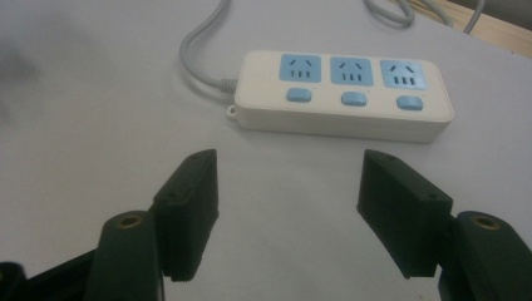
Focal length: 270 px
- How long is the power strip @ (320, 94) at its longest point in cm?
- 16.3 cm
- Work out how far the power strip @ (320, 94) is from the camera's viewpoint. [cm]
- 21.2 cm
